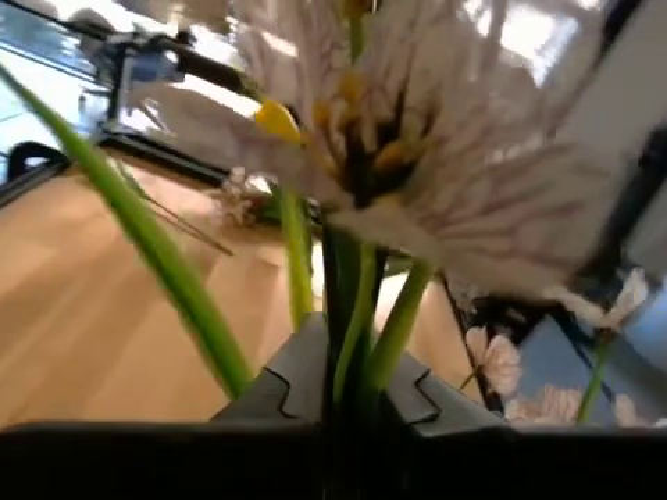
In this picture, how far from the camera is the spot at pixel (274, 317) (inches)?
24.5
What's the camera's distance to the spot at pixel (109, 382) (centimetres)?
43.3
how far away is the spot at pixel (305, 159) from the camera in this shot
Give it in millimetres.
75
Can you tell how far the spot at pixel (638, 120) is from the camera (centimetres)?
319.2
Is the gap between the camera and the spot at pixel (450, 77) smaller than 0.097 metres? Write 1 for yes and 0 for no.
1
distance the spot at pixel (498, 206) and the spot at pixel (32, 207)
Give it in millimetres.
695
